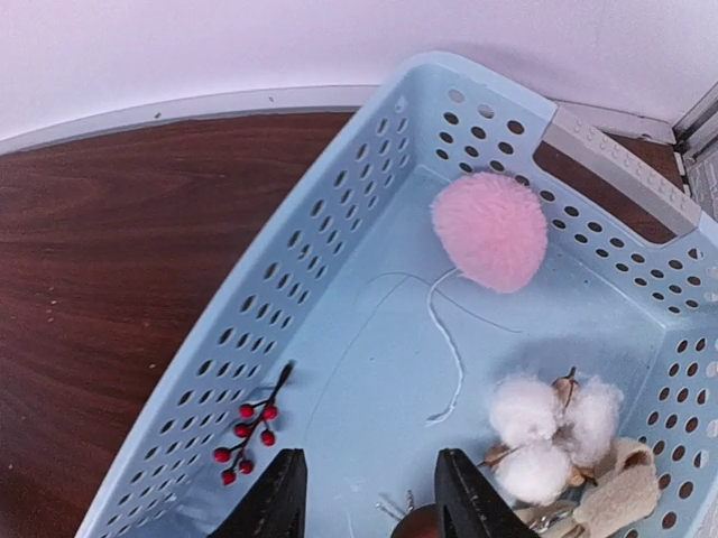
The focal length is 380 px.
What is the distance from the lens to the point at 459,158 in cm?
19.3

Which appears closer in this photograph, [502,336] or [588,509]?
[588,509]

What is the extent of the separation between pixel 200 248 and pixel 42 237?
0.164 meters

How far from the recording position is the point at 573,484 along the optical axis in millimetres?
142

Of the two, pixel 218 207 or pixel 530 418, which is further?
pixel 218 207

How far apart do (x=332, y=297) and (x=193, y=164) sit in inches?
5.34

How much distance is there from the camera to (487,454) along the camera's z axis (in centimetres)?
16.4

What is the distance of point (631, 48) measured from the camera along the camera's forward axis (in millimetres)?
179

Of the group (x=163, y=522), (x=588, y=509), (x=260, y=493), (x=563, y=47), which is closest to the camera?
(x=260, y=493)

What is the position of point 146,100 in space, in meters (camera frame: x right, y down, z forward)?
(-0.186, -0.142, 0.266)

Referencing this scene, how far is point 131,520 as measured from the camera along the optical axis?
13.1 centimetres

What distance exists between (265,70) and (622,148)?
0.762ft

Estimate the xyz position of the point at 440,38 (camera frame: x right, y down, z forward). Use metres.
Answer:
(0.048, -0.144, 0.208)

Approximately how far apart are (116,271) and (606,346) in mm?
310

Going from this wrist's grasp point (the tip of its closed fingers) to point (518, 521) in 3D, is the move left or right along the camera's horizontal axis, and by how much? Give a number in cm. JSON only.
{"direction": "right", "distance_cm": 2.8}

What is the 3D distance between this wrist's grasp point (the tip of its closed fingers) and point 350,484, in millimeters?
104

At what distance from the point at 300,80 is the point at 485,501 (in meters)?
0.274

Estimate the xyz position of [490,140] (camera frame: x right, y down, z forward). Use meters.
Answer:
(0.059, -0.059, 0.166)

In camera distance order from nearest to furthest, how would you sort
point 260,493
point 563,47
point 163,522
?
point 260,493, point 163,522, point 563,47

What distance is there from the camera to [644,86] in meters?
0.207

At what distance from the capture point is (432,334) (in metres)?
0.195

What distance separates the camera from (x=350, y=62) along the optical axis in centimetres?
23.6

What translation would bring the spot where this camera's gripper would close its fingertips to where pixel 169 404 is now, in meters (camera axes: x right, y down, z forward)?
(-0.072, -0.005, 0.027)

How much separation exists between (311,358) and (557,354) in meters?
0.133

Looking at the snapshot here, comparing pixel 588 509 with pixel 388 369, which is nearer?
pixel 588 509

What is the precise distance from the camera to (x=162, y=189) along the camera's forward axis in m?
0.232

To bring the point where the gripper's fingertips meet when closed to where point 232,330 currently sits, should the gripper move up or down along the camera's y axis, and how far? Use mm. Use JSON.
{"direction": "up", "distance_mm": 31}
